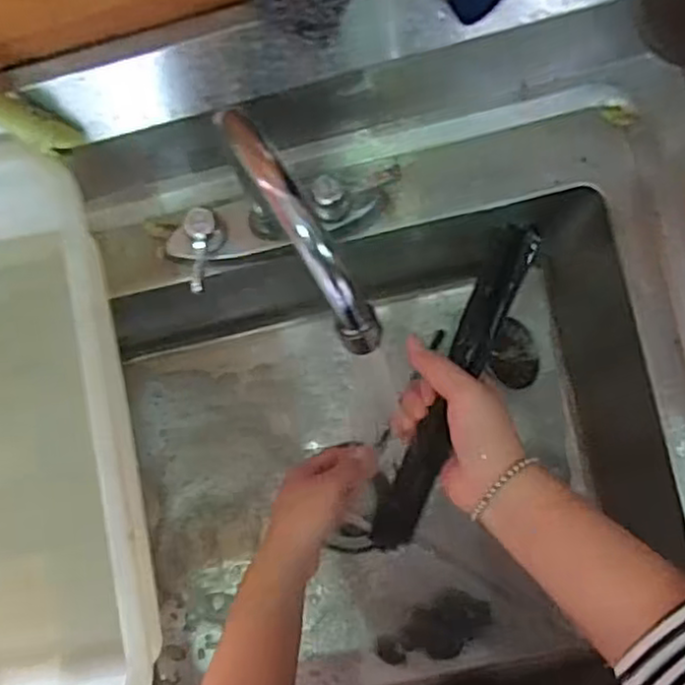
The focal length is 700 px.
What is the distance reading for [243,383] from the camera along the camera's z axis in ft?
2.438

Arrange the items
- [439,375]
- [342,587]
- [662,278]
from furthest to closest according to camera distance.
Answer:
[342,587], [662,278], [439,375]

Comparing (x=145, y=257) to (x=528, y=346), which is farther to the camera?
(x=528, y=346)

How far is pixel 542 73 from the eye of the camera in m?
0.580

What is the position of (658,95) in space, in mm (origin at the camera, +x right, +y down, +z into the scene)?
(232, -176, 569)

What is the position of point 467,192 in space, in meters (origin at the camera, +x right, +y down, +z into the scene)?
(0.097, -0.113, 0.586)

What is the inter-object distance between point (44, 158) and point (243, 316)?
0.299m

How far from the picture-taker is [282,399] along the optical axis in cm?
73.8

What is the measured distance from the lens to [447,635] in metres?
0.661

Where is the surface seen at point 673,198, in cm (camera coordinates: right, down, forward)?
(24.4, -10.1, 55.9)

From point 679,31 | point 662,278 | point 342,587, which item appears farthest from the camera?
point 342,587

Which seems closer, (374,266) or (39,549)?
(39,549)

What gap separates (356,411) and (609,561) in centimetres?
36.8

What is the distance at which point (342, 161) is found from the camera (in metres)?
0.588

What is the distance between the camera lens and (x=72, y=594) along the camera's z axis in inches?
21.57

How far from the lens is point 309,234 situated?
0.351 metres

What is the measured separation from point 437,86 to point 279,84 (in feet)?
0.500

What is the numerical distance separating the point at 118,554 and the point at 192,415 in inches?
12.51

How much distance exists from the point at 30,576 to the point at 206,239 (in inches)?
12.32

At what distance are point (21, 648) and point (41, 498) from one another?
0.124m

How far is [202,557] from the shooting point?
0.696 m

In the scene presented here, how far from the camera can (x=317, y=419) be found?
0.734 meters

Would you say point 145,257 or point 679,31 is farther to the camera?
point 145,257
